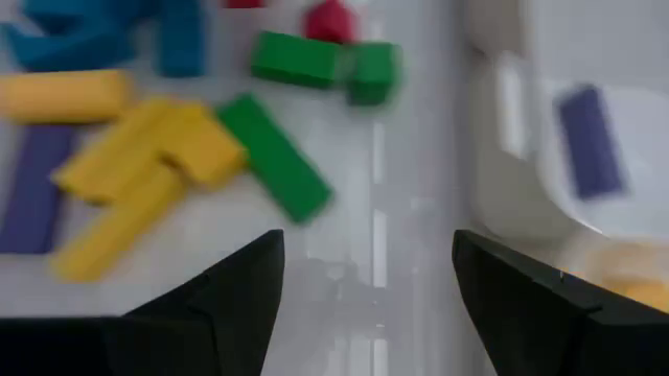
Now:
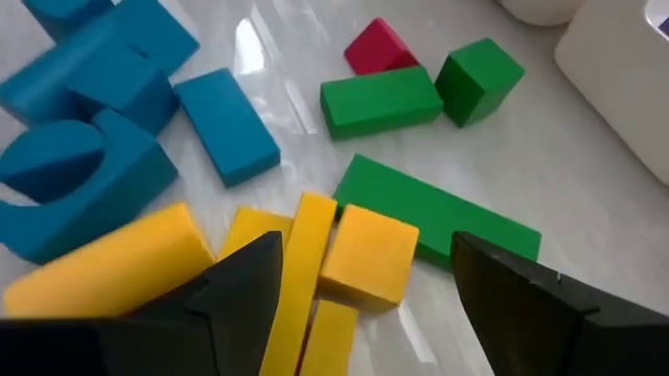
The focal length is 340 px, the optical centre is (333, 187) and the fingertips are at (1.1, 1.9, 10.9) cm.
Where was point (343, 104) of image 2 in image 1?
[263, 51]
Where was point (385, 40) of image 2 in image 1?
[326, 15]
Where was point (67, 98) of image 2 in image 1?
out of view
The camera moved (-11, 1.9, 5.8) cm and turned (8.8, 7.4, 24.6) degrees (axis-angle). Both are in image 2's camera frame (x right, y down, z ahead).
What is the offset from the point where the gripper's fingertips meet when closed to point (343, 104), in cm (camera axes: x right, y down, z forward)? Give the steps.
In image 1: (263, 51)
Lens distortion: small
With the camera's turn undone = (263, 51) rotated by (-8.8, -7.4, -24.6) degrees = (180, 153)
Shift in x = 180 - 343 = -163 px
Pixels from centre = 180 - 333 = -153 px
Depth = (focal length · move right - pixels from centre · move ahead) / shift = (340 · (-11) - (-153) · 5.8) / (-163) = (-3740 - (-887.4)) / (-163) = -2852.6 / (-163) = 17.5 cm
Right of the camera = (x - centre x) · depth / focal length = (343 - 333) · 17.5 / 340 = 0.5 cm
Down from the camera = (y - centre y) · depth / focal length = (104 - 187) · 17.5 / 340 = -4.3 cm
From the fingertips = (right, down, depth) - fingertips = (0.5, -4.3, 17.5) - (1.1, 1.9, 10.9) = (-0.6, -6.2, 6.6) cm
If I closed now, would that point be between the fingertips? no
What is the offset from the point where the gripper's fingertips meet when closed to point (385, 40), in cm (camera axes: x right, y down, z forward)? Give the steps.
In image 1: (326, 15)
Lens distortion: small
With the camera's turn undone = (326, 15) rotated by (-8.8, -7.4, -24.6) degrees = (227, 98)
Shift in x = 227 - 385 = -158 px
Pixels from centre = 227 - 333 = -106 px
Depth = (focal length · move right - pixels from centre · move ahead) / shift = (340 · (-11) - (-106) · 5.8) / (-158) = (-3740 - (-614.8)) / (-158) = -3125.2 / (-158) = 19.8 cm
Right of the camera = (x - centre x) · depth / focal length = (385 - 333) · 19.8 / 340 = 3.0 cm
Down from the camera = (y - centre y) · depth / focal length = (40 - 187) · 19.8 / 340 = -8.6 cm
From the fingertips = (right, down, depth) - fingertips = (3.0, -8.6, 19.8) - (1.1, 1.9, 10.9) = (1.9, -10.5, 8.9) cm
If I closed now, would that point be between the fingertips? no
